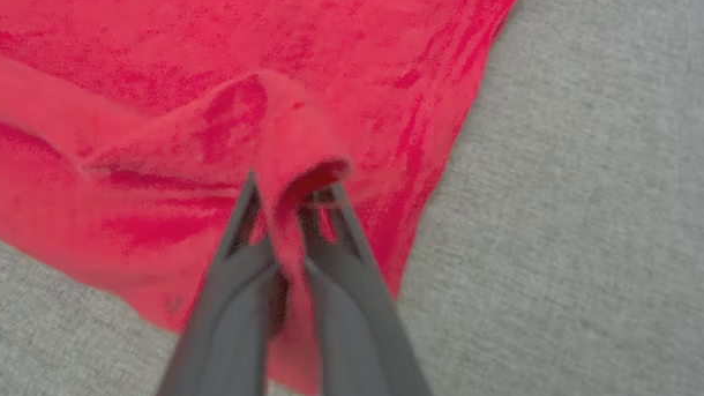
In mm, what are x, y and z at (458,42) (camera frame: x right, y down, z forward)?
(37, -54, 196)

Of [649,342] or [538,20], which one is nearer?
[649,342]

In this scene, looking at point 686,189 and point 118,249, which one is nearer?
point 118,249

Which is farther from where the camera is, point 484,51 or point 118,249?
point 484,51

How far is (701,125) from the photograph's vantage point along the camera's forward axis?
19.9cm

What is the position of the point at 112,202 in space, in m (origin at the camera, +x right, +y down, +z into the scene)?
(-0.074, 0.001, 0.168)

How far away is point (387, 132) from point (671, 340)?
10.0 centimetres

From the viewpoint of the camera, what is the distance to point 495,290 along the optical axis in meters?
0.174

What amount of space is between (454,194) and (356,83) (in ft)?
0.157

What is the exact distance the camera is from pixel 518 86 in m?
0.197

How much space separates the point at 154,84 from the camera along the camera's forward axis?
0.181 meters

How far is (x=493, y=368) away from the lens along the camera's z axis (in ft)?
0.550

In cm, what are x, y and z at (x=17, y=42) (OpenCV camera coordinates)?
(-11.8, -5.5, 18.3)

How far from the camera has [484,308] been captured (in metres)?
0.172

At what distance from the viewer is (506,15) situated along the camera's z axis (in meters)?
0.205

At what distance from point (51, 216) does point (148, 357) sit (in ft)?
0.175

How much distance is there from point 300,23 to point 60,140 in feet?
0.292

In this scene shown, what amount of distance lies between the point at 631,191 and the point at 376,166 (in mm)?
80

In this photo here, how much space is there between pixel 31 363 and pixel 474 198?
14.1 cm

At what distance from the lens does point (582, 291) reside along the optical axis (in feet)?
0.578

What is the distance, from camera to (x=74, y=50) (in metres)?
0.184
